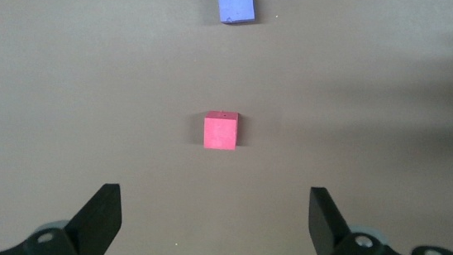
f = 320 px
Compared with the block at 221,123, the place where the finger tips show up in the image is lower.
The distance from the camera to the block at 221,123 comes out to 597 mm.
